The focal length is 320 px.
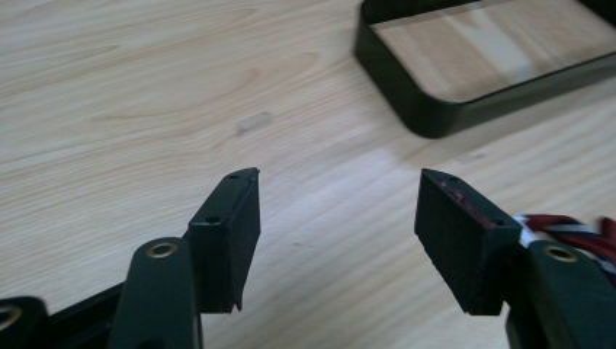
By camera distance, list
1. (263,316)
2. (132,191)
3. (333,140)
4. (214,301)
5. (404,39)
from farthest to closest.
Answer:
(404,39) → (333,140) → (132,191) → (263,316) → (214,301)

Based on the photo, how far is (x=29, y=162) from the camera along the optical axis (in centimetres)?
15.9

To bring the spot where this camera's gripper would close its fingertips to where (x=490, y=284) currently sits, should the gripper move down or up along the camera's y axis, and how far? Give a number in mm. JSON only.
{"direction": "down", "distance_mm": 19}

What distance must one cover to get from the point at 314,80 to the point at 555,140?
151mm

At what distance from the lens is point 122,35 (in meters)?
0.210

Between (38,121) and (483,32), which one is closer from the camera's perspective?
(38,121)

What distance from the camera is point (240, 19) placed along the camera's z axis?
22.7 cm

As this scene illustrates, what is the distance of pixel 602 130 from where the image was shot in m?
0.195

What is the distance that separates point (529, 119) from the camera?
0.195 m

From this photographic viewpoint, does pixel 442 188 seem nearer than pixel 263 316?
Yes

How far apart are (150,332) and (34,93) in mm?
202

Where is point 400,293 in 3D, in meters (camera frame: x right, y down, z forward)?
(0.041, 0.053, 0.139)

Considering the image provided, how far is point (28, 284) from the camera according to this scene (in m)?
0.131

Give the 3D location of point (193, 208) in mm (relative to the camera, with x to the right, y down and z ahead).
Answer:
(-55, 17, 153)

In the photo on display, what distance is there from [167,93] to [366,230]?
0.140 meters

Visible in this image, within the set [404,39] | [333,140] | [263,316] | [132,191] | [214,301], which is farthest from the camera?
[404,39]

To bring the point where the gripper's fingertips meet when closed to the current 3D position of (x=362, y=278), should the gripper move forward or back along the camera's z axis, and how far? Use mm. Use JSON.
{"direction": "forward", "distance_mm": 29}

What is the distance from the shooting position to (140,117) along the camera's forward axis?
0.584 feet

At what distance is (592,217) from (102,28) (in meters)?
0.318

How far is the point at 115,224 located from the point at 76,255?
0.064 feet

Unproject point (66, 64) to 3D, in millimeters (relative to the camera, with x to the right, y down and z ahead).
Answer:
(-150, -68, 194)

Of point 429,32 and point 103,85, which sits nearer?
point 103,85

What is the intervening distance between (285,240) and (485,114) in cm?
13.4

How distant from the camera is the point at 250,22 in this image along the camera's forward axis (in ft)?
0.743

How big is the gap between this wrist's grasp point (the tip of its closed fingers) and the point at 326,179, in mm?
53

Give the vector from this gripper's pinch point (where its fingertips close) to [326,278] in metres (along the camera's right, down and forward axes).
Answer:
(-0.002, 0.040, 0.028)

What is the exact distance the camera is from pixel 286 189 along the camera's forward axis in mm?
161
